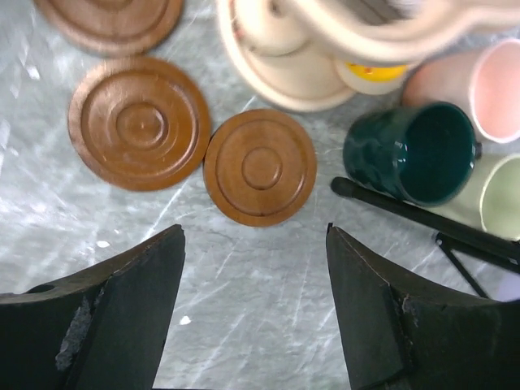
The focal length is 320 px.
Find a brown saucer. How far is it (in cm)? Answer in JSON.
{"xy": [261, 158], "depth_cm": 29.9}
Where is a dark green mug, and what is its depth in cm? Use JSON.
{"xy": [409, 153], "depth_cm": 34.2}
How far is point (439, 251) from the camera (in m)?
0.401
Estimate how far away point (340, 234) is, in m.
0.128
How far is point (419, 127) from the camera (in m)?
0.318
